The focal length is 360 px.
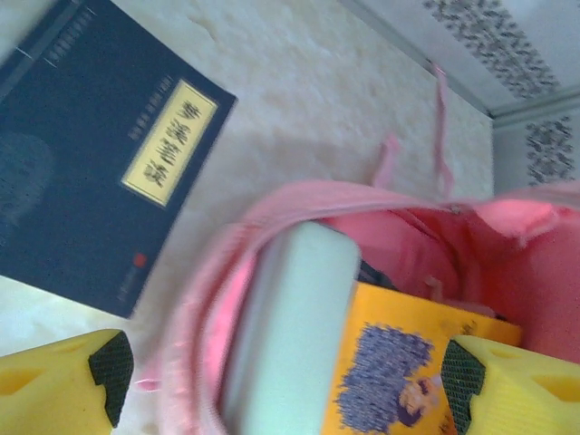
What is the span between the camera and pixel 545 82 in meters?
0.61

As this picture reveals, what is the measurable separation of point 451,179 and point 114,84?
1.599 ft

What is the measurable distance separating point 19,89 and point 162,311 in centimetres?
16.3

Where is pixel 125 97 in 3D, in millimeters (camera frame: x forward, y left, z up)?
(239, 107, 83)

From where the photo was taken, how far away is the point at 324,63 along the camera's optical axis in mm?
382

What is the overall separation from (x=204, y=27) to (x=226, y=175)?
0.12 metres

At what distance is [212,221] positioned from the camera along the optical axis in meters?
0.28

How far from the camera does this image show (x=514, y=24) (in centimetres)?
48.4

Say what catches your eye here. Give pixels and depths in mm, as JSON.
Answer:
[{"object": "dark blue book", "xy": [91, 163], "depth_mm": 223}, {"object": "orange book", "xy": [409, 362], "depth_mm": 262}, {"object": "pale green pencil case", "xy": [290, 335], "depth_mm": 219}]

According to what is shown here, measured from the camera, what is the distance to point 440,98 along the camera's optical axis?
21.59 inches

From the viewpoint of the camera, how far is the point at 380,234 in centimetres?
33.0

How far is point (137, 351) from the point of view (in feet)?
0.79

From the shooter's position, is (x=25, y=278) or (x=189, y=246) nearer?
(x=25, y=278)

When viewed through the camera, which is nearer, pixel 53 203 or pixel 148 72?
pixel 53 203

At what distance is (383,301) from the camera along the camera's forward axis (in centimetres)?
25.3

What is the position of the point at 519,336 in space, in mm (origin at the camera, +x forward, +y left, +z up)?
(302, -202, -99)

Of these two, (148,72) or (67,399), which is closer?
(67,399)

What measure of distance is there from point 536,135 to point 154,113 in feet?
2.39
